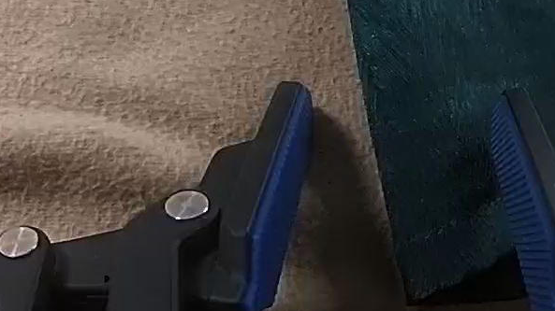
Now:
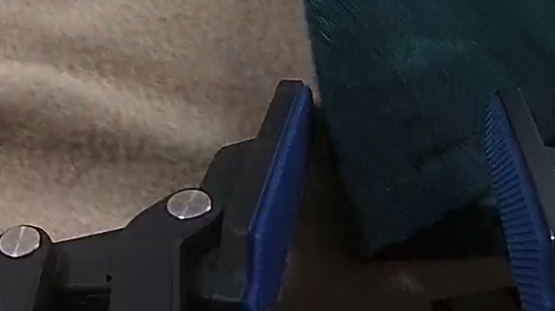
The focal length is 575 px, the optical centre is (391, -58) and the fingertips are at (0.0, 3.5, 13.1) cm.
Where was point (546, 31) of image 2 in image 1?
out of view
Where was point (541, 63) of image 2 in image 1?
out of view
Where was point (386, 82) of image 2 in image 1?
[438, 126]
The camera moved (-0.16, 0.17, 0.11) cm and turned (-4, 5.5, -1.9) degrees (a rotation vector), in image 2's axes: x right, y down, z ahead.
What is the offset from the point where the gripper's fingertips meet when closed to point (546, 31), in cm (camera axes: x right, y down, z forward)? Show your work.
Same point in image 1: out of view, so can't triangulate
Depth ≈ 15.8 cm
Right of the camera ≈ 4.4 cm
Down from the camera ≈ 2.5 cm
Offset = (right, down, depth) - fingertips = (4.4, 2.5, 15.8) - (0.0, 3.5, 13.1) = (4.4, -1.0, 2.7) cm
Would the fingertips close on that exact spot? no
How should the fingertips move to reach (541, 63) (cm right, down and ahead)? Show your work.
Same point in image 1: out of view, so can't triangulate
Depth ≈ 15.3 cm
Right of the camera ≈ 4.1 cm
Down from the camera ≈ 3.4 cm
Offset = (right, down, depth) - fingertips = (4.1, 3.4, 15.3) - (0.0, 3.5, 13.1) = (4.1, -0.1, 2.2) cm
Would the fingertips close on that exact spot? no
